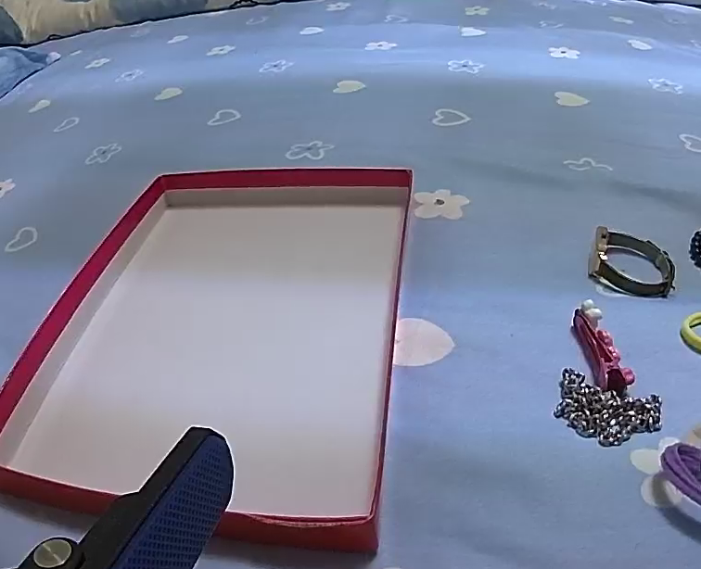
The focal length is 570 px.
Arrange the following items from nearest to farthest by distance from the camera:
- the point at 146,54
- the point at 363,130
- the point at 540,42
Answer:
1. the point at 363,130
2. the point at 540,42
3. the point at 146,54

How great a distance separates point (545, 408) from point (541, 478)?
0.139 ft

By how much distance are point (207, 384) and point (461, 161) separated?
288 millimetres

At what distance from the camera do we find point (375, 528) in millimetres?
214

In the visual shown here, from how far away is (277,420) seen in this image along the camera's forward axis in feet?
0.929

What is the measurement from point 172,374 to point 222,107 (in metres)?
0.402

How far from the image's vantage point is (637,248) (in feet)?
1.172

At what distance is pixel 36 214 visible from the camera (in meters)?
0.504

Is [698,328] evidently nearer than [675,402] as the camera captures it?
No

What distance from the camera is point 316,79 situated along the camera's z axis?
0.660 meters

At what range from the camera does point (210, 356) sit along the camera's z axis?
0.325 metres

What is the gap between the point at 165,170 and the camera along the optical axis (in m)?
0.529

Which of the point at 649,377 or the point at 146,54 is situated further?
the point at 146,54

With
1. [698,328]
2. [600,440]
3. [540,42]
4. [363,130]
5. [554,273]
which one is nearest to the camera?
[600,440]

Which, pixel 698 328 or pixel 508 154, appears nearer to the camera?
pixel 698 328

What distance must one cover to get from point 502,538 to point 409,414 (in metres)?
0.081

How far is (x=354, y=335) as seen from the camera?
32.6 cm

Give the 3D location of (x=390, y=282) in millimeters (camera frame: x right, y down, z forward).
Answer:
(25, -1, 361)

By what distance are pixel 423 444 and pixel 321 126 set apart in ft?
1.236

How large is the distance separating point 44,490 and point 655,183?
0.478 m

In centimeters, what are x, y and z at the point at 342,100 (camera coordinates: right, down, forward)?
(-1.3, -19.8, 60.2)

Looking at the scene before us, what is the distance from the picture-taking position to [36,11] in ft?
3.458

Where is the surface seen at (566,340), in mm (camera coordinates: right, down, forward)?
(119, 32, 303)
